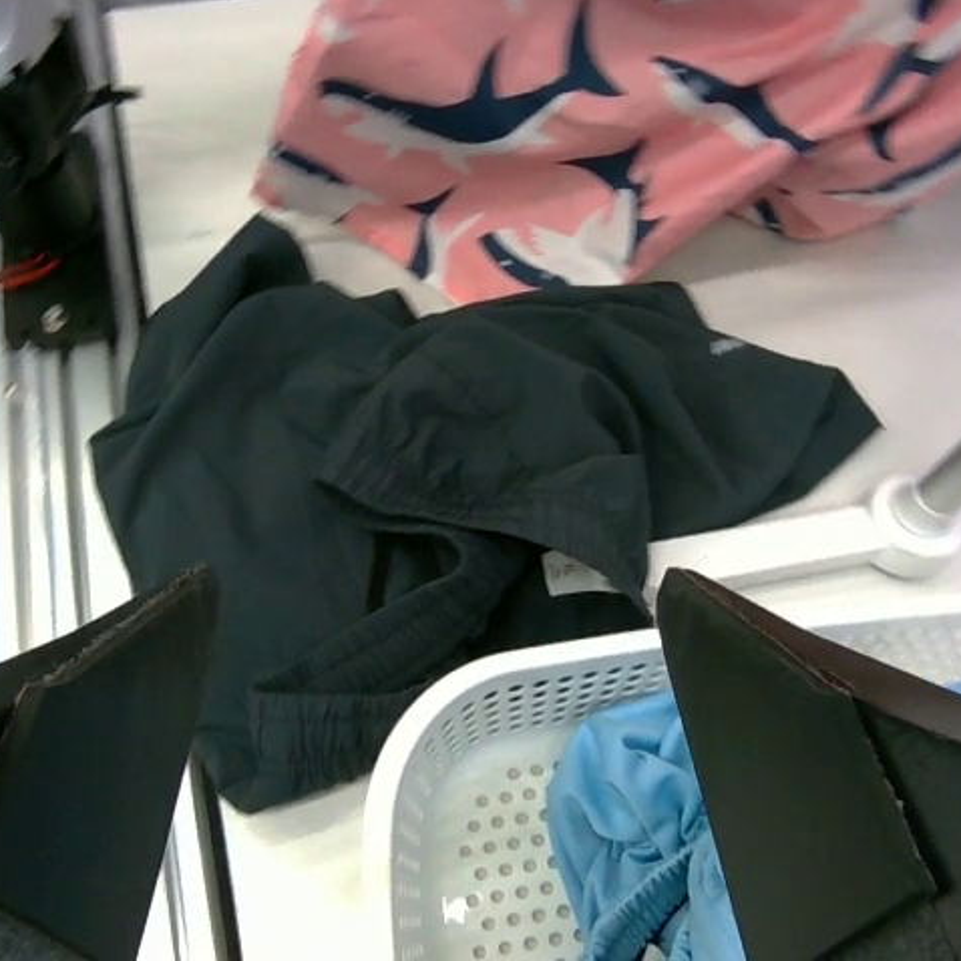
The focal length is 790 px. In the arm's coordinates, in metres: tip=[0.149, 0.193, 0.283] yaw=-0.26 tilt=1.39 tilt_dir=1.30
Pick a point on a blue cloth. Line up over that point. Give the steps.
Blue cloth: at (634, 849)
Spot straight below the gripper: (407, 770)
Error right in the picture ≈ 0.104 m
Error up in the picture ≈ -0.025 m
Picture right, in the arm's axes = (cos(yaw), sin(yaw)) = (cos(-0.26), sin(-0.26)) = (0.966, -0.257)
Picture up, in the arm's axes = (-sin(yaw), cos(yaw)) = (0.257, 0.966)
Move = error right * picture right + error up * picture up = 0.104 * (0.966, -0.257) + (-0.025) * (0.257, 0.966) = (0.094, -0.051) m
Goal = tip + move = (0.149, 0.193) + (0.094, -0.051) = (0.243, 0.142) m
Distance to move = sqrt(0.094^2 + (-0.051)^2) = 0.107 m
Already lined up (within 0.02 m)? 0.107 >= 0.02, so no
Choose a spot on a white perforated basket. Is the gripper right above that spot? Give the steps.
White perforated basket: at (461, 875)
Spot straight below the gripper: (407, 770)
Error right in the picture ≈ 0.027 m
Error up in the picture ≈ -0.033 m
Picture right, in the arm's axes = (cos(yaw), sin(yaw)) = (cos(-0.26), sin(-0.26)) = (0.966, -0.257)
Picture up, in the arm's axes = (-sin(yaw), cos(yaw)) = (0.257, 0.966)
Move = error right * picture right + error up * picture up = 0.027 * (0.966, -0.257) + (-0.033) * (0.257, 0.966) = (0.018, -0.039) m
Goal = tip + move = (0.149, 0.193) + (0.018, -0.039) = (0.167, 0.154) m
Distance to move = sqrt(0.018^2 + (-0.039)^2) = 0.043 m
Lined up (within 0.02 m)? 0.043 >= 0.02, so no
